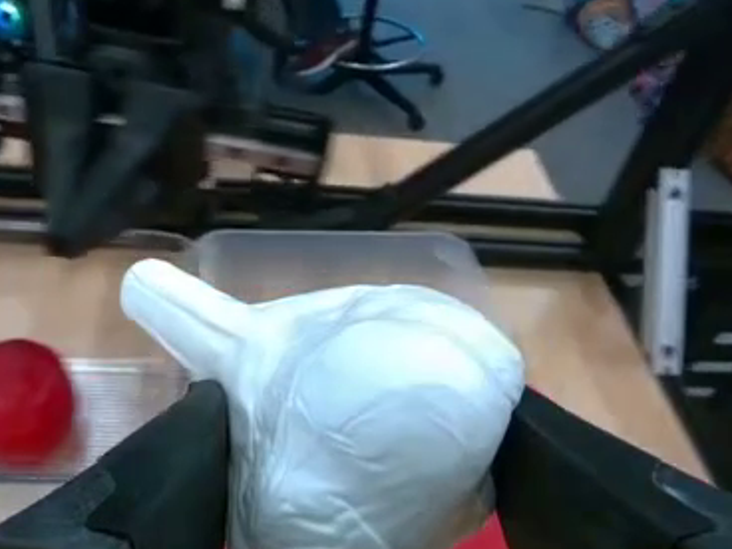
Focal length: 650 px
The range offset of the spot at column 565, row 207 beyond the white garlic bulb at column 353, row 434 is 50.5 centimetres.
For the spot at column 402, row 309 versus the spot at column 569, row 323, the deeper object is the spot at column 569, row 323.
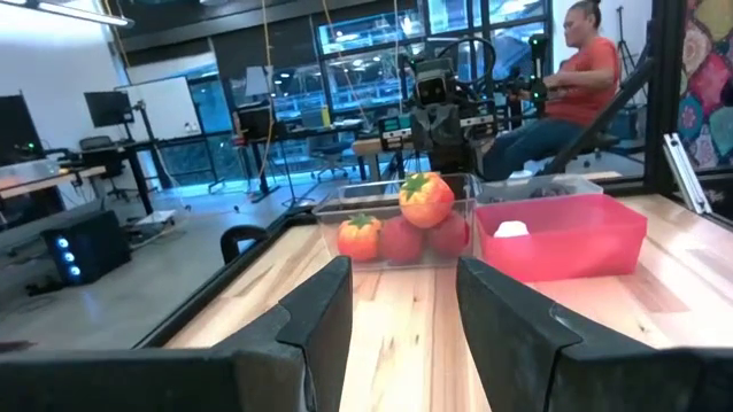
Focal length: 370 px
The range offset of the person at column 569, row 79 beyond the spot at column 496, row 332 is 193.0 centimetres.
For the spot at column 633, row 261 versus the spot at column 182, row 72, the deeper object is the spot at column 182, row 72.
